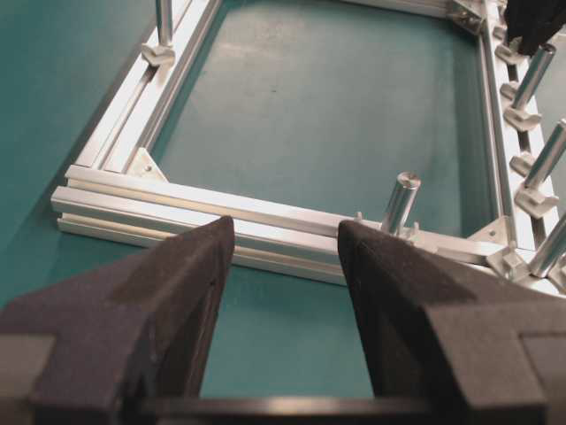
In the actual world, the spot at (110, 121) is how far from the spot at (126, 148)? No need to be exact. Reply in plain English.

Straight line: 3 cm.

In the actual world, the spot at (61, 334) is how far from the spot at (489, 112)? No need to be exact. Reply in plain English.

Straight line: 43 cm.

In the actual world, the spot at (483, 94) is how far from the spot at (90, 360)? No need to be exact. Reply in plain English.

Straight line: 46 cm.

